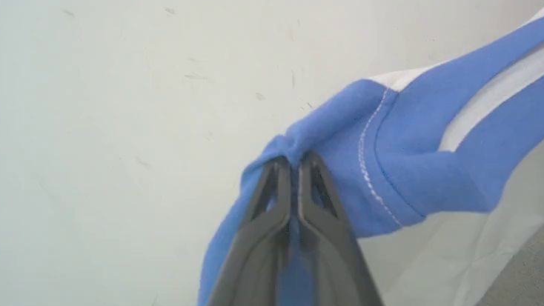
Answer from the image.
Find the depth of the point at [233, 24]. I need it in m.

About 0.522 m.

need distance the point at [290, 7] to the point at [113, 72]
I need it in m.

About 0.267 m.

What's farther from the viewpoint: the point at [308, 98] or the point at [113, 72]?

The point at [308, 98].

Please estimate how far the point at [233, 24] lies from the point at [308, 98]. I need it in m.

About 0.169 m.

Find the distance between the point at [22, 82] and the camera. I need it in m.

About 0.477 m.

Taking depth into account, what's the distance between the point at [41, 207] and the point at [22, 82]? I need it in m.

About 0.177 m.

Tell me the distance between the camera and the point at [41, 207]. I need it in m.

About 0.543 m.

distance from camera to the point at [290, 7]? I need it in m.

About 0.535 m.

